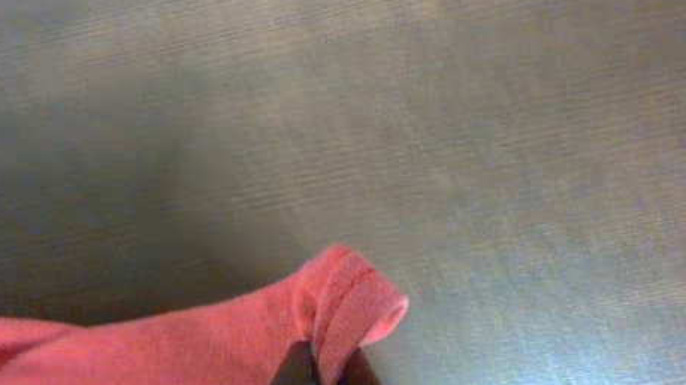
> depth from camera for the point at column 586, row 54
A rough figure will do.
approximately 21 cm
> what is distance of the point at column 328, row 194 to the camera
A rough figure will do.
approximately 20 cm
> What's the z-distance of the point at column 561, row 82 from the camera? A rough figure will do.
approximately 21 cm
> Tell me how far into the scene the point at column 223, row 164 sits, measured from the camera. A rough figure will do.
approximately 20 cm
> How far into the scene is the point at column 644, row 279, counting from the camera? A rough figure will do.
approximately 20 cm
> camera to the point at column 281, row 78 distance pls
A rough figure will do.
approximately 21 cm
